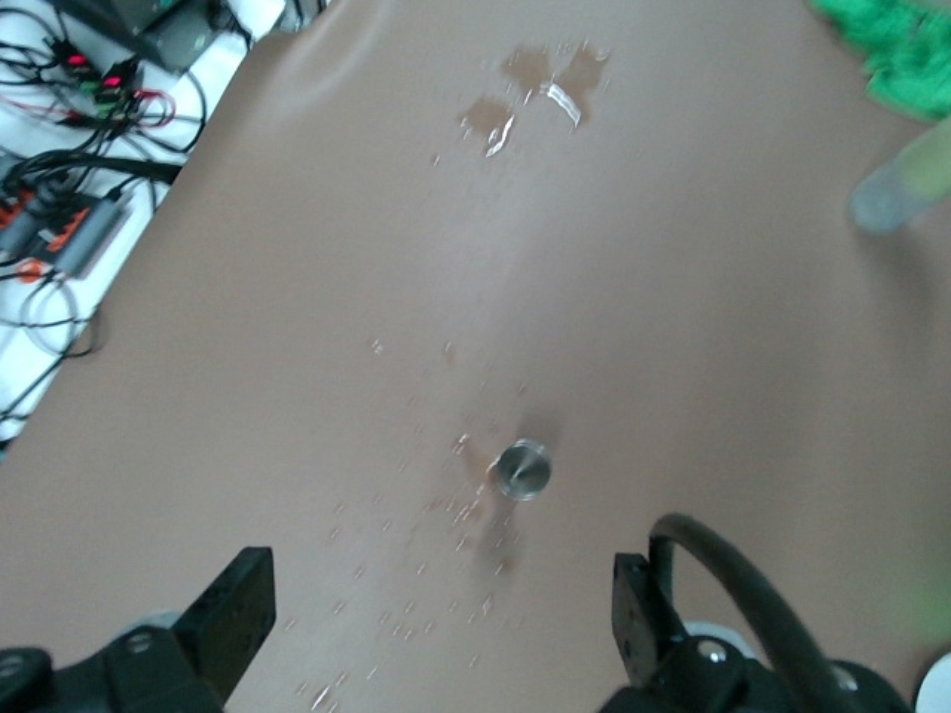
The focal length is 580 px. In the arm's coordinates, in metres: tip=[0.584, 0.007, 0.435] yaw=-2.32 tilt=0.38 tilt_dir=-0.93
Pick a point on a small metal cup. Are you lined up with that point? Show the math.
Small metal cup: at (529, 479)
Where the gripper would land: (442, 548)
Gap right in the image: about 0.077 m
Gap up in the image: about 0.059 m
Image right, in the arm's axes = (cos(yaw), sin(yaw)) = (cos(-2.32), sin(-2.32)) = (-0.681, -0.732)
Image up, in the arm's axes = (-sin(yaw), cos(yaw)) = (0.732, -0.681)
Move = gap right * image right + gap up * image up = 0.077 * (-0.681, -0.732) + 0.059 * (0.732, -0.681) = (-0.009, -0.097) m
New position = tip + move = (0.584, 0.007) + (-0.009, -0.097) = (0.575, -0.090) m
Distance to move = sqrt((-0.009)^2 + (-0.097)^2) = 0.097 m
Lined up (within 0.02 m)? 0.097 >= 0.02, so no
